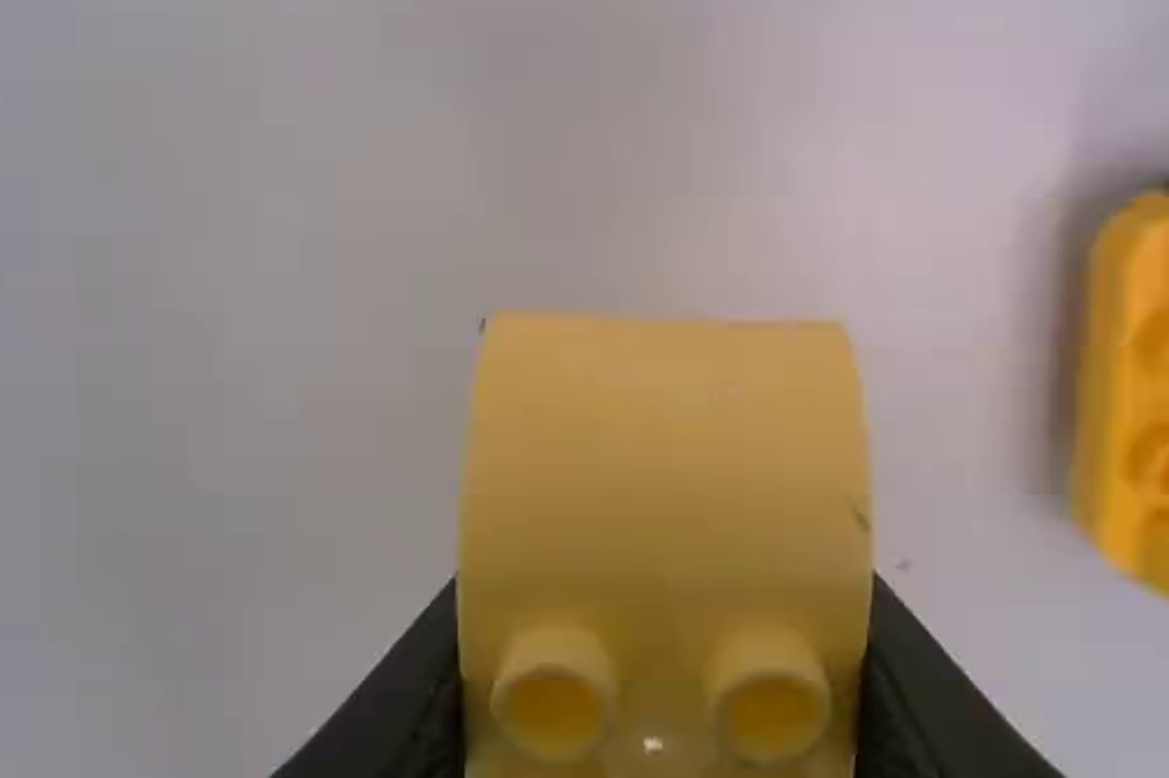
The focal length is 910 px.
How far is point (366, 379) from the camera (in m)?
0.139
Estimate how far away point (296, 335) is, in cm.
13.7
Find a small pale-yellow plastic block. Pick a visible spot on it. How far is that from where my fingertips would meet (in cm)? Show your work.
Where the fingertips would meet: at (659, 609), depth ≈ 9.5 cm
Small pale-yellow plastic block: at (668, 514), depth ≈ 6.9 cm
Ahead = object depth − fingertip depth = 6.9 − 9.5 = -2.6 cm
Right of the fingertips ≈ 0.1 cm
Down from the fingertips ≈ -1.7 cm
Straight-line distance = √(ahead² + right² + down²) = √((-2.6)² + 0.1² + (-1.7)²) = 3.1 cm
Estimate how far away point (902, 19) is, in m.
0.131
